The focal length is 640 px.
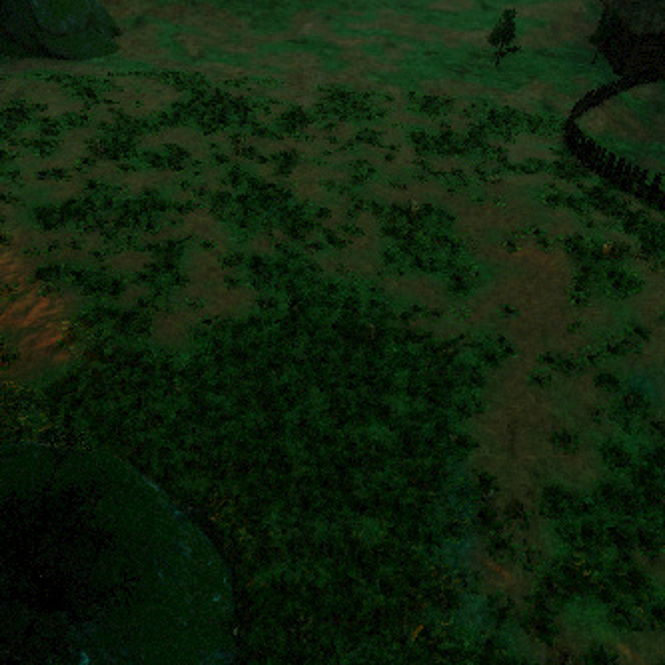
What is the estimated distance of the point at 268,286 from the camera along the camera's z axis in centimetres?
2289

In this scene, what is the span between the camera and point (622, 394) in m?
20.4

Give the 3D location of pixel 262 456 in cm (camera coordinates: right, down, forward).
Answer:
(-196, 325, 1784)

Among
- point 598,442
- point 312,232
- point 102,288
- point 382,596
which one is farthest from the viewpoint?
point 312,232

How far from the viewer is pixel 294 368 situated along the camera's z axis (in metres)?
20.3

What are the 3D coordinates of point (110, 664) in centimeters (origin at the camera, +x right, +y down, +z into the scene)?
(-428, 622, 1283)

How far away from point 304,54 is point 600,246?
24.6 m

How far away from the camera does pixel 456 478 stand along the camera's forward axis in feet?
59.9

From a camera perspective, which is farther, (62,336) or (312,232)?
(312,232)

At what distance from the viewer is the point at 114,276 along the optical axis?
22226mm

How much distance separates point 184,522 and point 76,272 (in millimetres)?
10947

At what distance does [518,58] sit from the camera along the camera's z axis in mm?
42008

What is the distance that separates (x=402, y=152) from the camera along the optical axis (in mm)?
31502

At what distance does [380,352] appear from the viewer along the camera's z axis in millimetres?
21227

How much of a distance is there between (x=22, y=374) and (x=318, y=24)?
35.5 meters

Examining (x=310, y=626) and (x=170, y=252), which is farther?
(x=170, y=252)

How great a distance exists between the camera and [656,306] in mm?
22300

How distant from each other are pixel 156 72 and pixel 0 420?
25148mm

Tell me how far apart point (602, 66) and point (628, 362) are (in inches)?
1202

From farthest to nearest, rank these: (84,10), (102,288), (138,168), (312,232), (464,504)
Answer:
(84,10)
(138,168)
(312,232)
(102,288)
(464,504)

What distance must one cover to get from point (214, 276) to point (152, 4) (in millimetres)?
29459

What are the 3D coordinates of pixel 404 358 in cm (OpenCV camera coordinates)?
(225, 70, 2110)

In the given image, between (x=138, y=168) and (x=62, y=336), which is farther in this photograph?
(x=138, y=168)
